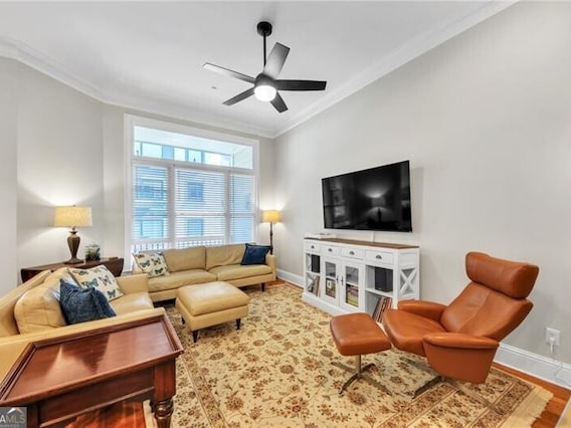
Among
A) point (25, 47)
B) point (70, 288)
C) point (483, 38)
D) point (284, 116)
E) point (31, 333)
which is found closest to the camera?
point (31, 333)

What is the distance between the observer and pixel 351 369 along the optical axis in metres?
2.17

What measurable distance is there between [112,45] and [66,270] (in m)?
2.57

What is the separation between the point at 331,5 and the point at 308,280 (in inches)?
133

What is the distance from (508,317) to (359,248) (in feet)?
4.97

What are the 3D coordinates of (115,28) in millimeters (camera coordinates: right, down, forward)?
(-1803, -1963, 2657)

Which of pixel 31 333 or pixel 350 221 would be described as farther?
pixel 350 221

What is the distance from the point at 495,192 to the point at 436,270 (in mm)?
969

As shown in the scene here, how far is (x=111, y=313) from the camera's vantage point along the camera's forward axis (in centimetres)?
187

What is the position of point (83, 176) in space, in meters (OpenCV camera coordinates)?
(-2.95, -0.55, 3.67)

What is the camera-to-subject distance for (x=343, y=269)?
3.29 meters

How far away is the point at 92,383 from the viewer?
40.2 inches

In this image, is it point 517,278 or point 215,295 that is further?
point 215,295

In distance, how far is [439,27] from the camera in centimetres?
262

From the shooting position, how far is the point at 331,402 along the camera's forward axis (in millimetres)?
1825

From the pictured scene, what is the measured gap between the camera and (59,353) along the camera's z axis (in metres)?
1.24

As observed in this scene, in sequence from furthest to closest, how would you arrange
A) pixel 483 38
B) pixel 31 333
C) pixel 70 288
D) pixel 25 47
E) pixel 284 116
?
1. pixel 284 116
2. pixel 25 47
3. pixel 483 38
4. pixel 70 288
5. pixel 31 333

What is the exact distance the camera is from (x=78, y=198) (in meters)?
3.61

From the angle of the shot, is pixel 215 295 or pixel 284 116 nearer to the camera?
pixel 215 295

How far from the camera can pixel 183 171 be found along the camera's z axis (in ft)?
15.6

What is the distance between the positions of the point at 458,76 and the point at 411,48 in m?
0.69

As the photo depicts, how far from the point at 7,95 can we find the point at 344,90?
4251mm

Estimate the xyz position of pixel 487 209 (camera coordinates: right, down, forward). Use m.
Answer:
(1.90, -0.04, 2.36)
